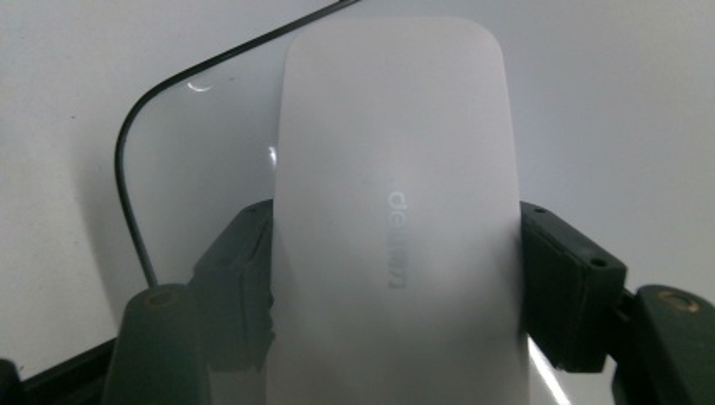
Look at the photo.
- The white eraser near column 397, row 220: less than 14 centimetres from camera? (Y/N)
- Y
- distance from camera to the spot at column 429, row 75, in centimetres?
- about 10 centimetres
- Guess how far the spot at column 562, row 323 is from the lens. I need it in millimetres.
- about 72 millimetres
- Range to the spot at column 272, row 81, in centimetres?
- about 13 centimetres
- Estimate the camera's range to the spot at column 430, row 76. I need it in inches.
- about 4 inches
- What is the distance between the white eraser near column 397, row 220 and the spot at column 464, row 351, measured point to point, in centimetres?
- about 3 centimetres
